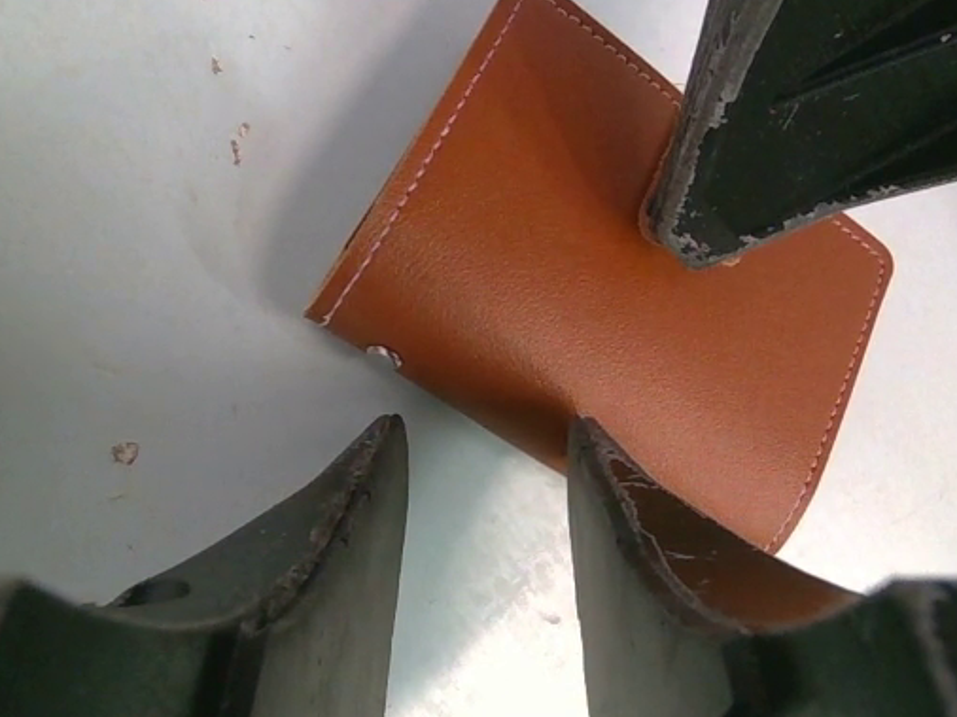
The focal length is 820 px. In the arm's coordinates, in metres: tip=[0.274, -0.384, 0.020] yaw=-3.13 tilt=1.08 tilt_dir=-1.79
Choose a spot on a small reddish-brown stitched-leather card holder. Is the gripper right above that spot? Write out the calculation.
Small reddish-brown stitched-leather card holder: pixel (538, 314)
Where the gripper would land: (485, 434)
Offset right in the image ≈ 0.006 m
Offset up in the image ≈ 0.021 m
Image right, in the arm's axes = (cos(yaw), sin(yaw)) = (cos(-3.13), sin(-3.13)) = (-1.000, -0.012)
Image up, in the arm's axes = (-sin(yaw), cos(yaw)) = (0.012, -1.000)
Move = offset right * image right + offset up * image up = 0.006 * (-1.000, -0.012) + 0.021 * (0.012, -1.000) = (-0.006, -0.021) m
New position = tip + move = (0.274, -0.384) + (-0.006, -0.021) = (0.268, -0.405) m
Length of the move = sqrt((-0.006)^2 + (-0.021)^2) = 0.022 m
Lined up (within 0.02 m)? 0.022 >= 0.02, so no
